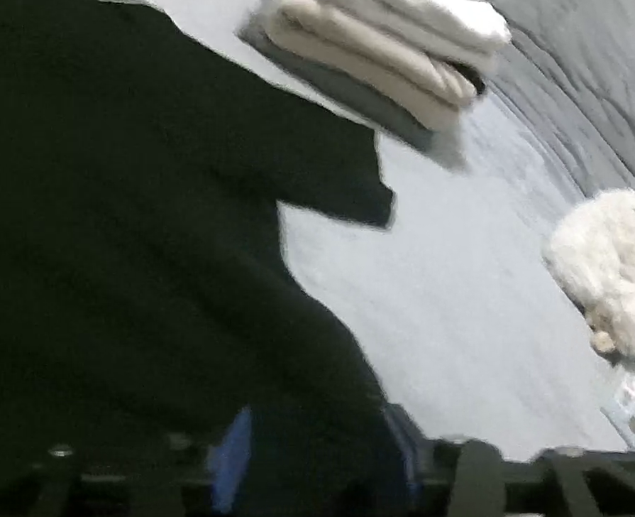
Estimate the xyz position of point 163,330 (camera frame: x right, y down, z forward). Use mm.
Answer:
(-58, 27, 194)

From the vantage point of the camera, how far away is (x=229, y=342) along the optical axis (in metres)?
0.205

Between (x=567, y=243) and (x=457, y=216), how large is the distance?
134 mm

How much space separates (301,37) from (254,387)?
333 mm

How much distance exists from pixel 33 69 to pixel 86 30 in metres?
0.067

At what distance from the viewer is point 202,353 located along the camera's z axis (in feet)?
0.642

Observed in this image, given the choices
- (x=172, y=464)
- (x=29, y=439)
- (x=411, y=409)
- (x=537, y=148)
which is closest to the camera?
(x=172, y=464)

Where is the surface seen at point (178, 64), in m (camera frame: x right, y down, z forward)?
(-0.092, -0.130, 0.332)

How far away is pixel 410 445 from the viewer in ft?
0.356

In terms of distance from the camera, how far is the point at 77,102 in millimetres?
256

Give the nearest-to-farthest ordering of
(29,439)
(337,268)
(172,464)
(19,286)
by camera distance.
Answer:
(172,464)
(29,439)
(19,286)
(337,268)

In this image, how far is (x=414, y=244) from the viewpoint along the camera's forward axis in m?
0.352

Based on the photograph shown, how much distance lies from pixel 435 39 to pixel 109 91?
275mm

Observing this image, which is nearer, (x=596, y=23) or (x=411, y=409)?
(x=411, y=409)

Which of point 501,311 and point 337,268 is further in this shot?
point 501,311

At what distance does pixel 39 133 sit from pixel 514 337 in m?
0.314

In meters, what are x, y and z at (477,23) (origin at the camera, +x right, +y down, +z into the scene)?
(0.133, -0.198, 0.401)

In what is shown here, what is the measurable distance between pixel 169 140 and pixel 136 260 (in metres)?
0.088

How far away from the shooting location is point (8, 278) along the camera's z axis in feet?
0.560

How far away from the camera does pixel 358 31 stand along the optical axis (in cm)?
41.3

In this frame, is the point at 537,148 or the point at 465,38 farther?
the point at 537,148

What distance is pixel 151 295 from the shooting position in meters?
0.202

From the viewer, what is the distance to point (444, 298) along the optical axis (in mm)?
327
